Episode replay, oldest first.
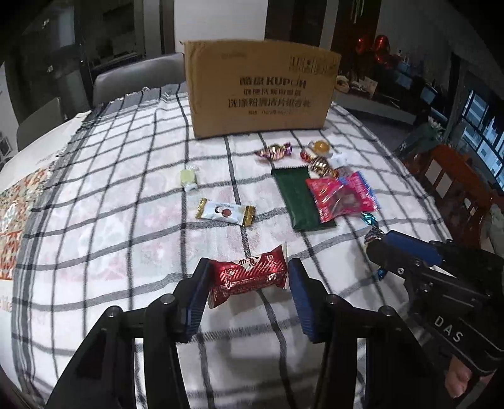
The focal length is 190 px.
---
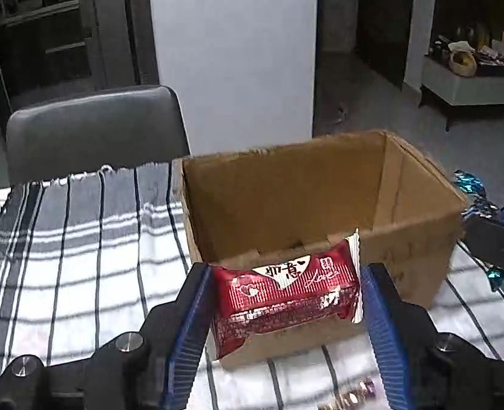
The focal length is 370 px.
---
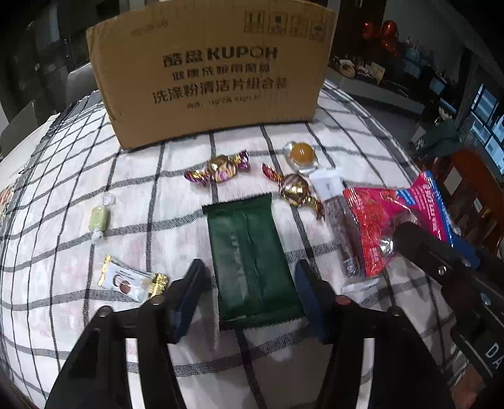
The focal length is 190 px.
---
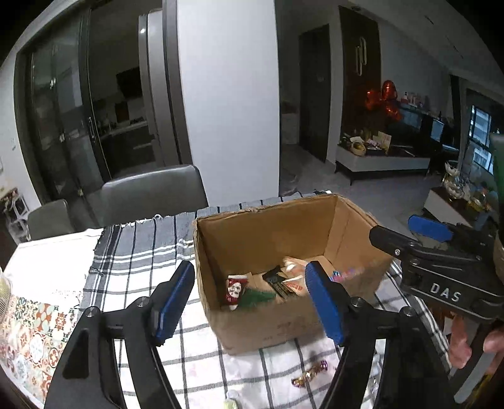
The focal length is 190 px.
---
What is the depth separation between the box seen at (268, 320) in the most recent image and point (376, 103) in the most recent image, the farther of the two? 158.5 cm
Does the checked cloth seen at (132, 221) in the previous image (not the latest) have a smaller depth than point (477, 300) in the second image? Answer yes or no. Yes
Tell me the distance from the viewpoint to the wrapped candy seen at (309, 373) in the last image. 19.1 cm
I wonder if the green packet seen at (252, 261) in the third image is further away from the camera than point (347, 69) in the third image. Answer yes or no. No
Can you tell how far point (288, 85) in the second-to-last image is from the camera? 17.0 cm
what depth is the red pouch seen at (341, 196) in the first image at 19.2 cm
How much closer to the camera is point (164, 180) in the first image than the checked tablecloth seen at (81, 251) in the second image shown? 25.2 cm
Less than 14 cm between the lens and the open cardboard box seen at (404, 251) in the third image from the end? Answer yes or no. No
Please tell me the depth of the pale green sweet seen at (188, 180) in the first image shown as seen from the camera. 21.8 cm
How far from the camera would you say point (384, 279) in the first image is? 16.4 cm
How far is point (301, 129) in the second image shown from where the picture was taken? 155.6 cm
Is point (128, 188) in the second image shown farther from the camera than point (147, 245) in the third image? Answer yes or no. Yes
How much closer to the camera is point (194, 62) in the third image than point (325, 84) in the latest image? 196.8 cm
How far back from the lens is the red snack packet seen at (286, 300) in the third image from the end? 11.7 cm
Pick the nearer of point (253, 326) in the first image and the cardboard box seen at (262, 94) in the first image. Point (253, 326) in the first image
